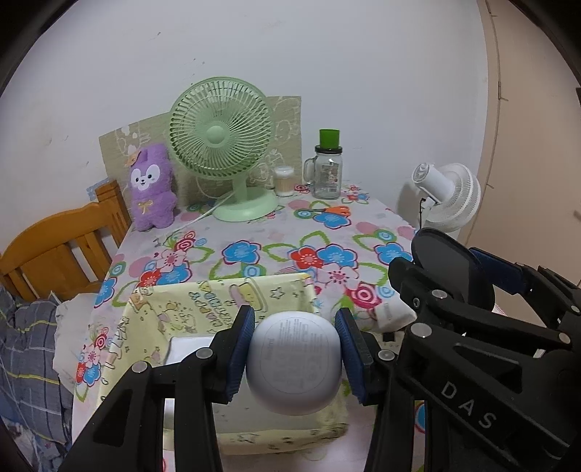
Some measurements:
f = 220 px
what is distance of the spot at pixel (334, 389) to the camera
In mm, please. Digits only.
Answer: 87
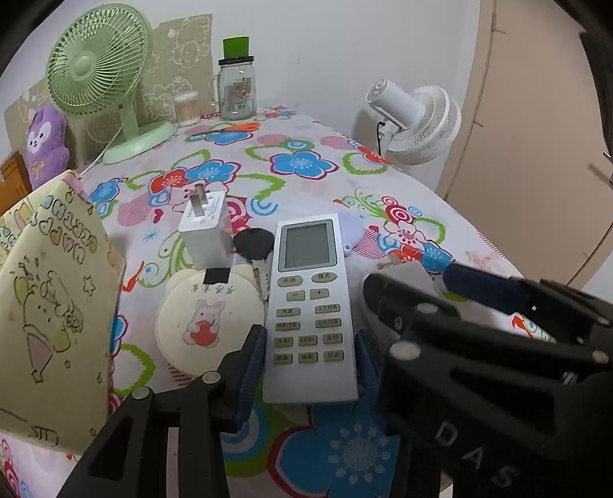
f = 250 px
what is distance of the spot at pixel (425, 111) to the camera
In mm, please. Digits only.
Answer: 565
